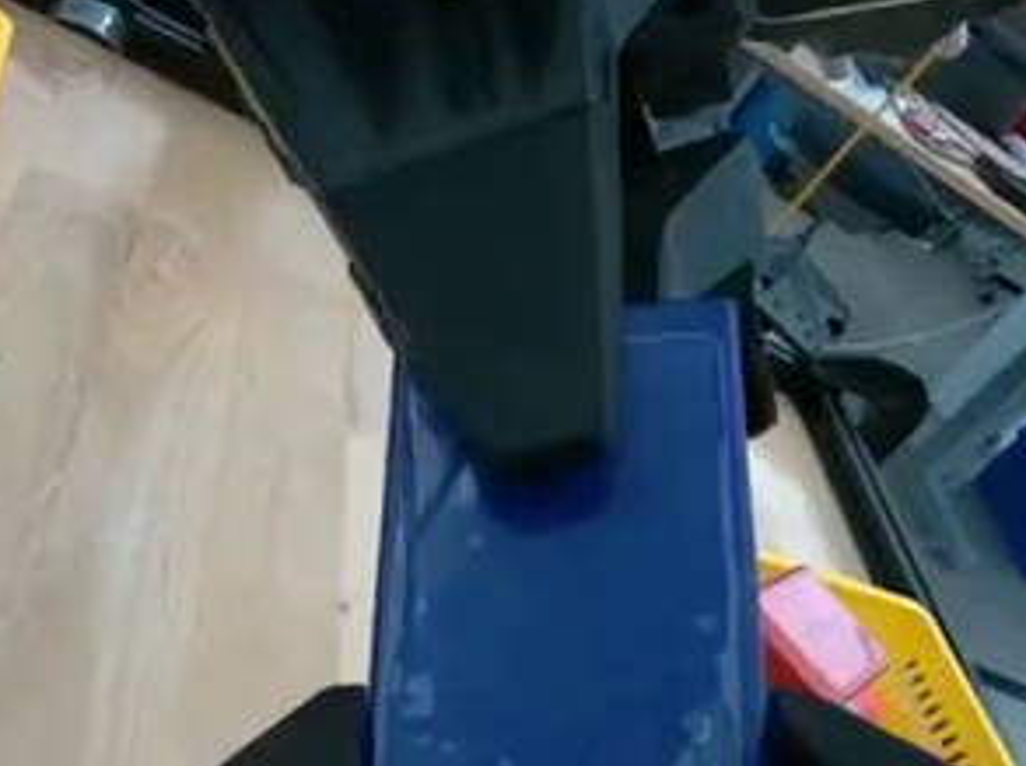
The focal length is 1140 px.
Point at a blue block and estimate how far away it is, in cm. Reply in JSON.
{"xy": [565, 725], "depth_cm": 9.3}
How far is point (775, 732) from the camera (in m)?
0.094
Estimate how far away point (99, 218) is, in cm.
43.5
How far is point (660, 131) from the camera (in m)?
0.161
